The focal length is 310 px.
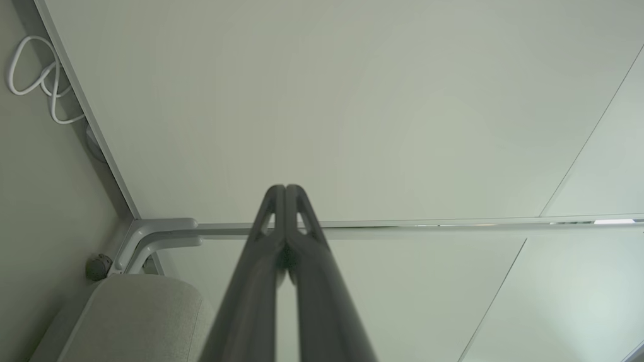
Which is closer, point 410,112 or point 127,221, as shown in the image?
point 410,112

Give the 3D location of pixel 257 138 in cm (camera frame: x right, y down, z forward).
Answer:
(-14.7, -9.8, 69.8)

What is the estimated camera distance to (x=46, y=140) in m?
0.58

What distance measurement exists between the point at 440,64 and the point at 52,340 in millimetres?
940

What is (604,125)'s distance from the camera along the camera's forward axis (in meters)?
0.74

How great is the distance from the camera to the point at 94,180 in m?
0.74

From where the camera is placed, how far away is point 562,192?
2.836ft

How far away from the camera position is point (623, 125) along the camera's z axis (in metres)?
0.75

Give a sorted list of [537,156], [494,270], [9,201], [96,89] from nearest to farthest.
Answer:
[9,201], [96,89], [537,156], [494,270]

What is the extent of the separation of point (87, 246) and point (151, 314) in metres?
0.29

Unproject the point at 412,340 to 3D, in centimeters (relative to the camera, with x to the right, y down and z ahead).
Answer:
(36.1, 64.3, 128.2)

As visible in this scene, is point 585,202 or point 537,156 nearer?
point 537,156

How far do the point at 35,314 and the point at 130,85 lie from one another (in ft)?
1.62

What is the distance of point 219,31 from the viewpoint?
0.55 m

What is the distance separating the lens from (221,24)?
546 millimetres

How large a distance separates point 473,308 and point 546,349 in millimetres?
573

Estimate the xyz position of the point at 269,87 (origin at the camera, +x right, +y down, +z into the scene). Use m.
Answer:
(-0.109, -0.195, 0.627)

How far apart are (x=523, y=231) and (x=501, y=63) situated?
0.53 metres

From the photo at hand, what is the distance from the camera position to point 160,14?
52.5 centimetres

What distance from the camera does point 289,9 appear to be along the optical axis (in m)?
0.54

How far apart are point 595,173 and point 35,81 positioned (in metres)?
1.32

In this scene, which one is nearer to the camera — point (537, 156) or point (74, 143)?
point (74, 143)

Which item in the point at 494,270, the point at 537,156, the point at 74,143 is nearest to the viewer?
the point at 74,143
